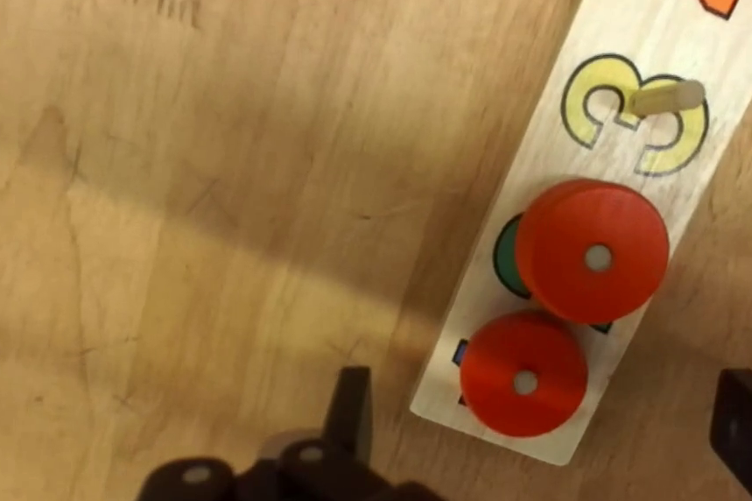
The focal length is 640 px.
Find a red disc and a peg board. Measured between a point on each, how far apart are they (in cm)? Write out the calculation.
Red disc: at (523, 370), depth ≈ 18.0 cm
Peg board: at (660, 34), depth ≈ 17.0 cm
Gap in the image plane ≈ 9.6 cm
Depth gap = 18.0 - 17.0 = 1.0 cm
Distance = sqrt(gap in the image plane^2 + depth gap^2) = sqrt(9.6^2 + 1.0^2) = 9.7 cm
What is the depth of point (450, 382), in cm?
19.6
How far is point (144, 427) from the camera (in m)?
0.208
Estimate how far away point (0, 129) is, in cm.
18.5
